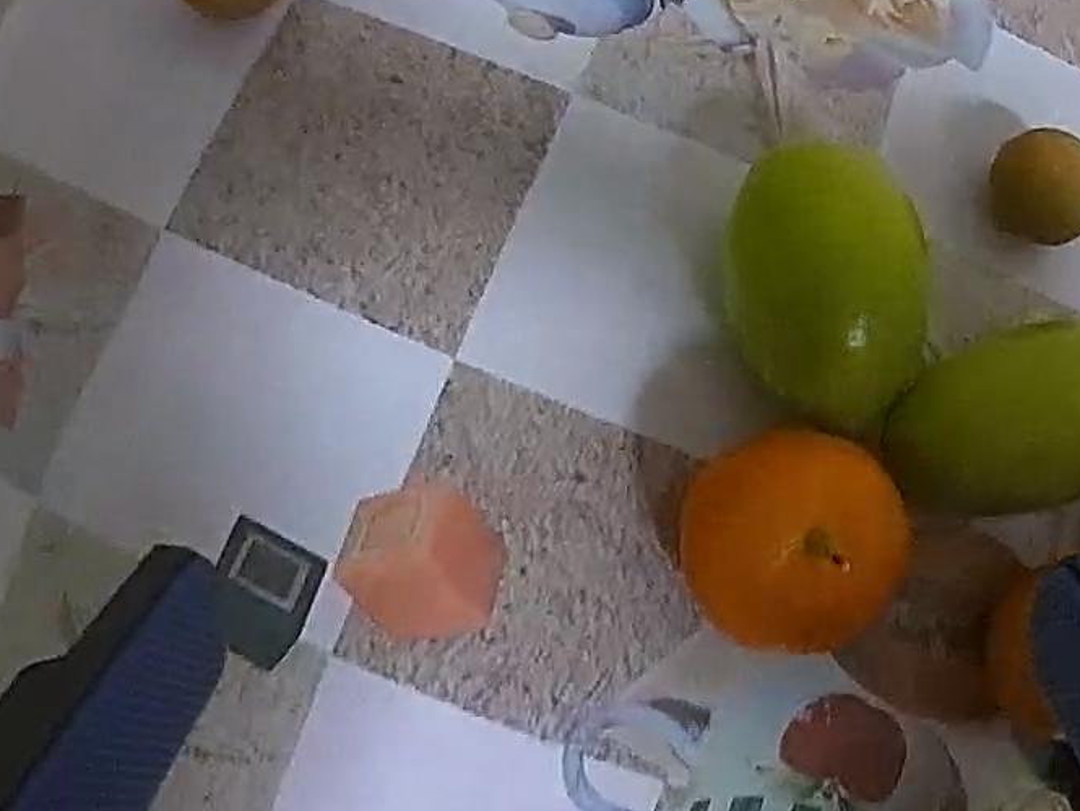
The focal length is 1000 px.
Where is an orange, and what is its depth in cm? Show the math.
Position in the image: (790, 532)
Edges: (693, 597), (896, 490)
Size in the image = √((896 − 693)² + (597 − 490)²) = 229 px
Physical size ≈ 3.8 cm
Distance from the camera = focal length × physical size / size in the image = 1000 × 3.8 / 229 = 16.6 cm
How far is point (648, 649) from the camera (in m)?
0.177
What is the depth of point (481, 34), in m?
0.210
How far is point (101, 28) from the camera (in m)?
0.199
